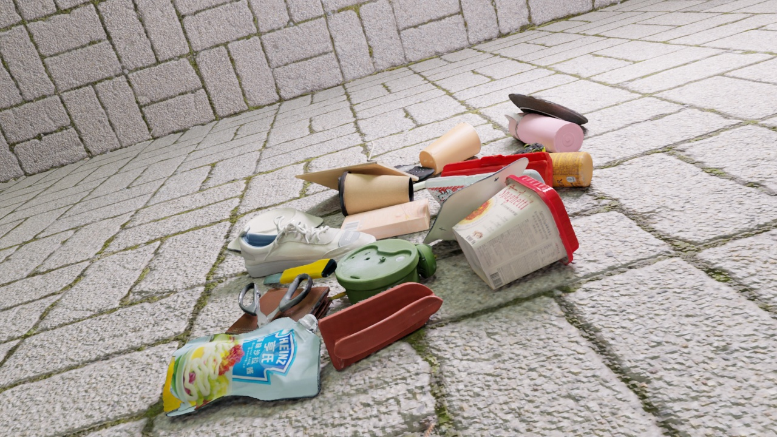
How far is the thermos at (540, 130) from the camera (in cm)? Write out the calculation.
Opposite edges: (505, 116), (584, 136)
True size across the line of sight: about 16.6 cm
Size in pixels = sqrt((584 - 505)^2 + (136 - 116)^2) = 81 px
Focal length: about 560 px
Depth = focal length * true size / size in pixels = 560 * 16.6 / 81 = 114.8 cm
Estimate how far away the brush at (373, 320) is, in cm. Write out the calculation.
Opposite edges: (328, 353), (440, 297)
True size across the line of sight: about 14.8 cm
Size in pixels = sqrt((440 - 328)^2 + (353 - 297)^2) = 125 px
Depth = focal length * true size / size in pixels = 560 * 14.8 / 125 = 66.3 cm
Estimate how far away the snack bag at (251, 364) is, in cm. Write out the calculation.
Opposite edges: (166, 375), (320, 353)
True size across the line of sight: about 18.4 cm
Size in pixels = sqrt((320 - 166)^2 + (375 - 353)^2) = 156 px
Depth = focal length * true size / size in pixels = 560 * 18.4 / 156 = 66.1 cm
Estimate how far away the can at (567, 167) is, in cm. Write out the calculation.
Opposite edges: (552, 167), (592, 167)
True size across the line of sight: about 6.9 cm
Size in pixels = 592 - 552 = 40 px
Depth = focal length * true size / size in pixels = 560 * 6.9 / 40 = 96.6 cm
